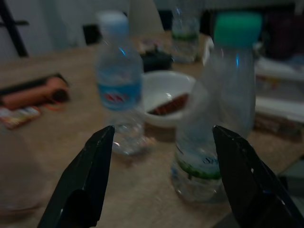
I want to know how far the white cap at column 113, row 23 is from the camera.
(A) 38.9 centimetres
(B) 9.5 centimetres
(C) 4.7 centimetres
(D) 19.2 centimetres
D
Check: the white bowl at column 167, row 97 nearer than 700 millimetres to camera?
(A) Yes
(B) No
A
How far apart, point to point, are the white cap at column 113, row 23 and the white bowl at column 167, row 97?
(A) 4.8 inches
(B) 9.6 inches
B
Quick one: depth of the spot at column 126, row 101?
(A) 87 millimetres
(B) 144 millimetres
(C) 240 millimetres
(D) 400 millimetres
C
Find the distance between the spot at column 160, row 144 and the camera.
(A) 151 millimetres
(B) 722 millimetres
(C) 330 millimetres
C
